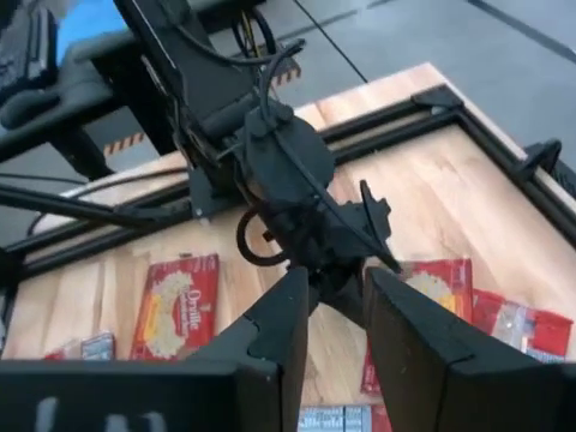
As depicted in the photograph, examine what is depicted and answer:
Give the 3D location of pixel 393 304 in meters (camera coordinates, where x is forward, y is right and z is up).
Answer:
(0.079, 0.022, -0.018)

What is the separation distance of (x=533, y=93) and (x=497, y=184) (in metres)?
1.69

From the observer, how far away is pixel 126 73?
2.639ft

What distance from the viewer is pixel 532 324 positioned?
1.228 feet

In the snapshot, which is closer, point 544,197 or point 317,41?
point 544,197

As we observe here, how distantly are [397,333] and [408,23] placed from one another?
288.6cm

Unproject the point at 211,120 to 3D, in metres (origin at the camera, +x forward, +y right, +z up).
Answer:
(0.349, -0.068, 0.085)

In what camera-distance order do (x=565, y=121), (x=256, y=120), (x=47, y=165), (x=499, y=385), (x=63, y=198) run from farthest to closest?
(x=47, y=165) > (x=565, y=121) > (x=63, y=198) > (x=256, y=120) > (x=499, y=385)

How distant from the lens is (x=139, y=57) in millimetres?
796

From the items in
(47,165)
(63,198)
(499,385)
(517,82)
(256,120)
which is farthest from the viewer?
(47,165)

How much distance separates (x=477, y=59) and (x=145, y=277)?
2213 mm

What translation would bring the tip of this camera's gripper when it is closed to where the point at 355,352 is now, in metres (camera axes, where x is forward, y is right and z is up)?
(0.306, 0.059, -0.128)

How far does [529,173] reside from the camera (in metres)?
0.48

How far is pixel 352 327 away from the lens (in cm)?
43.4

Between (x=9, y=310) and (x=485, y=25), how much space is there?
2.68 meters

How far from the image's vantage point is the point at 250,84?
14.31 inches

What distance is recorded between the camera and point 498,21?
7.534ft

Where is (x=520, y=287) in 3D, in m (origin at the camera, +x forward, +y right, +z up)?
(0.414, 0.254, -0.078)

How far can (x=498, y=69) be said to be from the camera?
6.585 feet

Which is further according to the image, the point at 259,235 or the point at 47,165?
the point at 47,165

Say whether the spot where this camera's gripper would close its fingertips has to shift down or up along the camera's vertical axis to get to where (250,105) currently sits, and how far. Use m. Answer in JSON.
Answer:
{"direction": "up", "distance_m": 0.120}

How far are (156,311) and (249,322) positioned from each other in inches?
18.13

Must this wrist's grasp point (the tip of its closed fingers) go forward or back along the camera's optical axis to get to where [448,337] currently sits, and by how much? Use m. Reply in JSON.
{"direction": "back", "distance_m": 0.044}

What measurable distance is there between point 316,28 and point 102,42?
235.0cm

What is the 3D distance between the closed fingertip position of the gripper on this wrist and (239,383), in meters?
0.07

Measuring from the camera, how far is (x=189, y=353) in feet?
1.46

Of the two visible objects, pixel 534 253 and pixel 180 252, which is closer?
pixel 534 253
